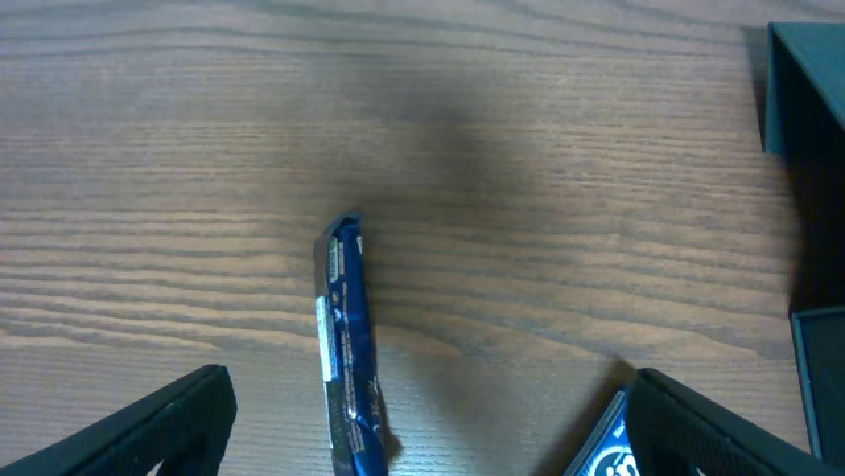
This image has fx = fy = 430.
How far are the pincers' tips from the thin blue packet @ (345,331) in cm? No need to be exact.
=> Approximately 13cm.
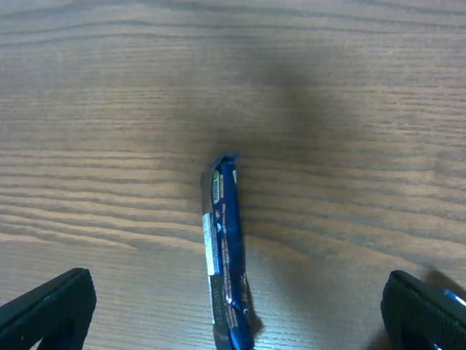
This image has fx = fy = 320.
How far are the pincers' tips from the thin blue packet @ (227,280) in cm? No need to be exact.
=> Approximately 12cm.
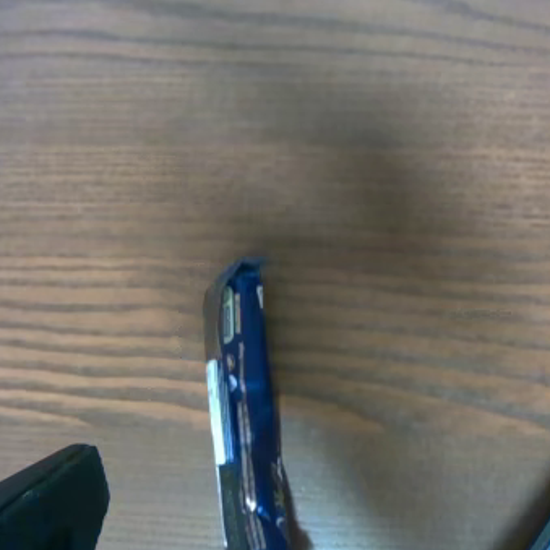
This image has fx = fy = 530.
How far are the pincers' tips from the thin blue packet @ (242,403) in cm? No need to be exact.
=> Approximately 13cm.
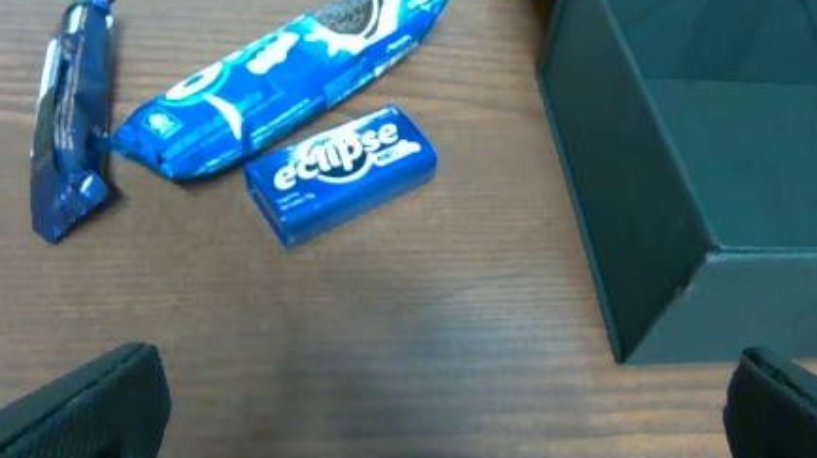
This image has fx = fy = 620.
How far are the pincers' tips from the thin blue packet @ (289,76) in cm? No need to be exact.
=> Approximately 21cm.
